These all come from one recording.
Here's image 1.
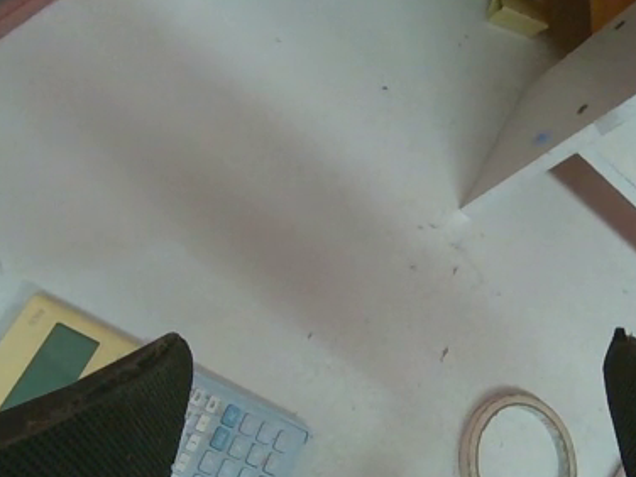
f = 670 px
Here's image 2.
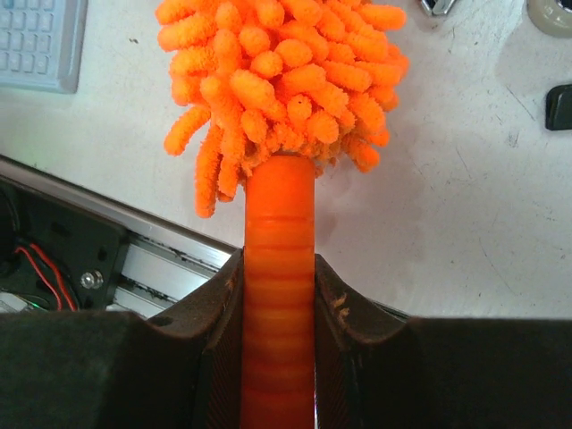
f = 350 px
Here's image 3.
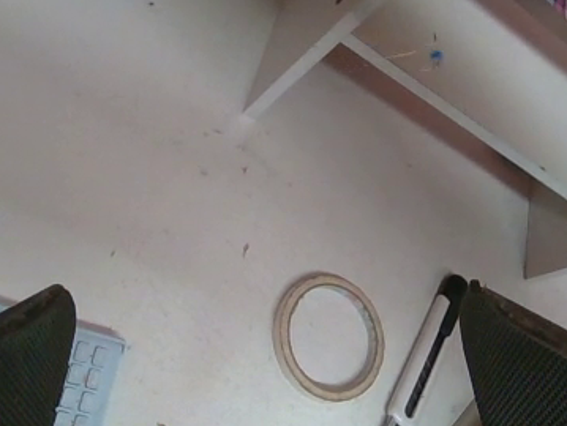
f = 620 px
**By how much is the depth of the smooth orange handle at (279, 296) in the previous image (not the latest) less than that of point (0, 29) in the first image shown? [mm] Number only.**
302

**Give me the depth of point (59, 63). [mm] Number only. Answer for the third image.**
419

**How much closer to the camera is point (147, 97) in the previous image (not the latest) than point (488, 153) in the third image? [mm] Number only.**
413

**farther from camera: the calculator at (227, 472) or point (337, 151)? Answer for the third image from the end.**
point (337, 151)

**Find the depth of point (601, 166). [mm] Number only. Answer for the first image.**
393

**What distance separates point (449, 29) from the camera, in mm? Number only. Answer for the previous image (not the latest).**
180

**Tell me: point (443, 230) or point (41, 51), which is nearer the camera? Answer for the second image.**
point (443, 230)

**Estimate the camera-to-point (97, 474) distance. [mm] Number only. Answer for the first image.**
110

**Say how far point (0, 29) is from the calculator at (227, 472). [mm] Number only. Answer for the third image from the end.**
284

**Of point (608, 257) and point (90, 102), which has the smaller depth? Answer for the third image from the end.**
point (90, 102)

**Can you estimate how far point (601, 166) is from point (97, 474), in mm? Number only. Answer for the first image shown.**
361

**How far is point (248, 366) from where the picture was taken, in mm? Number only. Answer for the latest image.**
419

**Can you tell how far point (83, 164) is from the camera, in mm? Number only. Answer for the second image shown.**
235

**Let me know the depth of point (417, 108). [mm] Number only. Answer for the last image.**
598

